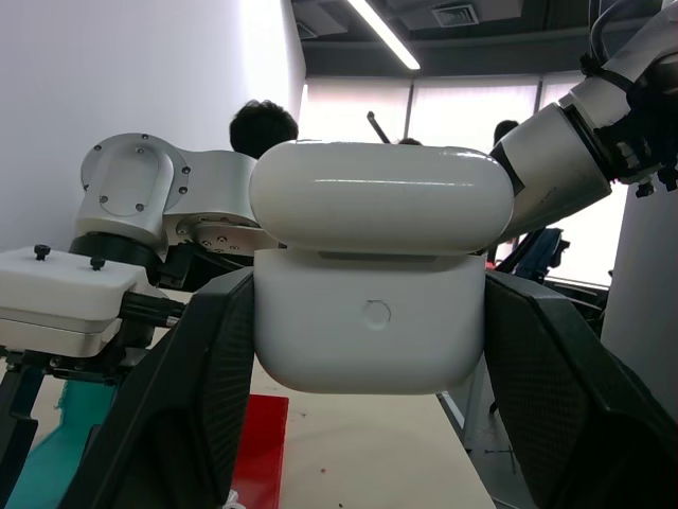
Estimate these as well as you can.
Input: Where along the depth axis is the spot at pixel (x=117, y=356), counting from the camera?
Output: 7 in
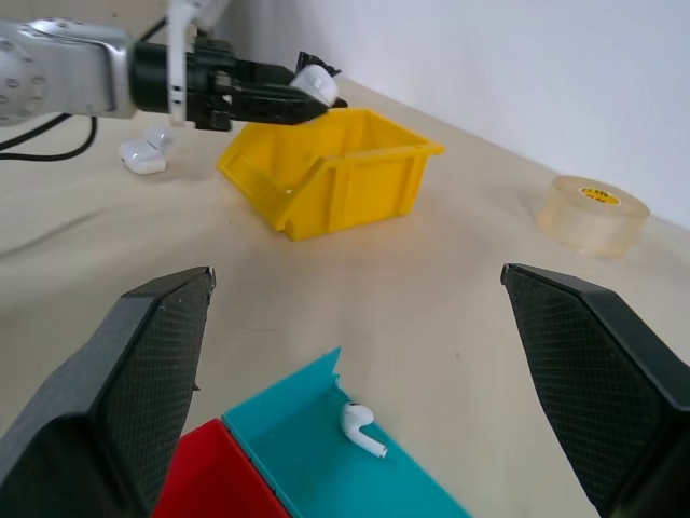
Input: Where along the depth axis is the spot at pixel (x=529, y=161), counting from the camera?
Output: 28 in
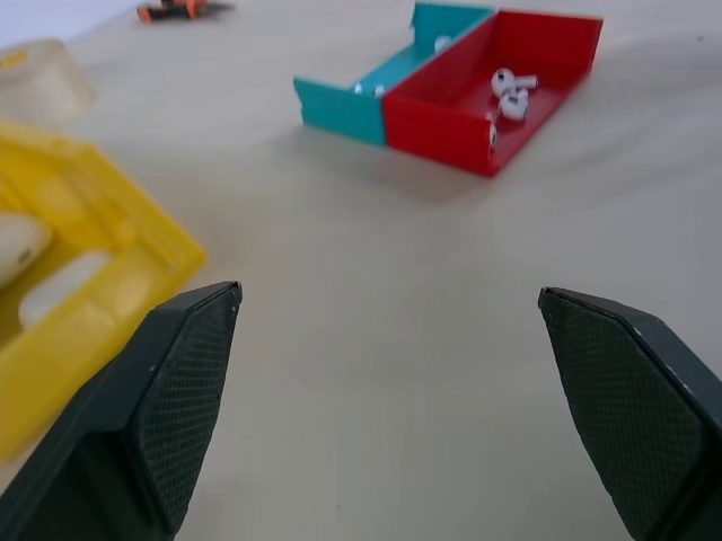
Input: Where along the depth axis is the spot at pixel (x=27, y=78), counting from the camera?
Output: 16 in
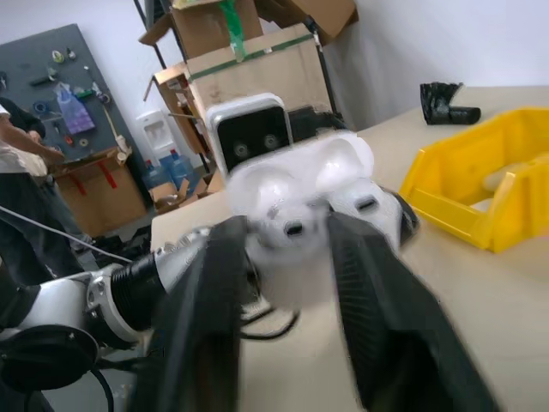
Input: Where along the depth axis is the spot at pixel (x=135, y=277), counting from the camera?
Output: 10 in
